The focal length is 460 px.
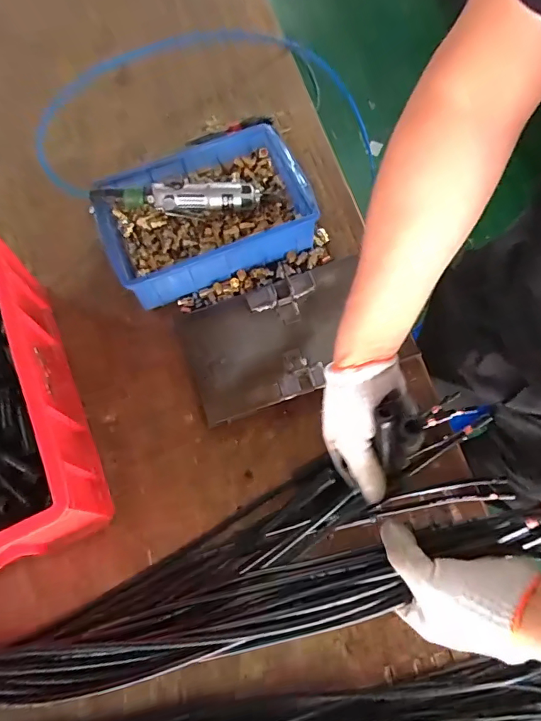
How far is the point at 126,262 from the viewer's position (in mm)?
679

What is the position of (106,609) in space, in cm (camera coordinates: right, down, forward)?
(-18.4, 28.0, 52.2)

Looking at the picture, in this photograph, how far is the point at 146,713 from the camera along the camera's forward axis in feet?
1.594

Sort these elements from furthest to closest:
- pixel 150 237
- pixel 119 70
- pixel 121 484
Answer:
1. pixel 119 70
2. pixel 150 237
3. pixel 121 484

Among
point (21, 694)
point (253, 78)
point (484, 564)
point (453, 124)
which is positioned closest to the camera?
point (453, 124)

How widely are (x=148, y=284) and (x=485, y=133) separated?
431mm

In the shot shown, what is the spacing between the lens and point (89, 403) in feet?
2.091

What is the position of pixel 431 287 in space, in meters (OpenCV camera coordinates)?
(0.149, -0.068, 0.429)

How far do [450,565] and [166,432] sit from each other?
1.248ft

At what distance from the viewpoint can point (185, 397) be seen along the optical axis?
63.8 centimetres

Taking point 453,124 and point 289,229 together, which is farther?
point 289,229

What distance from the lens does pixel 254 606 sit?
47.2 centimetres

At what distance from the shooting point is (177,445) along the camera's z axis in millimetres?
613

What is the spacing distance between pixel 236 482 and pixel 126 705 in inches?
10.11

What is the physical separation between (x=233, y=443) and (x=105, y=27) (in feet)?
3.452

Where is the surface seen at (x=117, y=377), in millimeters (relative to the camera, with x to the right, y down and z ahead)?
(-213, 24, 647)

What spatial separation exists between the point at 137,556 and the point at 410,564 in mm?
336

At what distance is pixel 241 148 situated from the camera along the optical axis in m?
0.717

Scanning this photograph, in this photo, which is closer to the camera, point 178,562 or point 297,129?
point 178,562

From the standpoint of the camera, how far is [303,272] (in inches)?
27.46

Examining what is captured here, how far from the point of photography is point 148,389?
2.113 feet

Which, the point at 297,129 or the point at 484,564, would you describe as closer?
the point at 484,564

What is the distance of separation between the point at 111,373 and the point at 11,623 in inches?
12.34
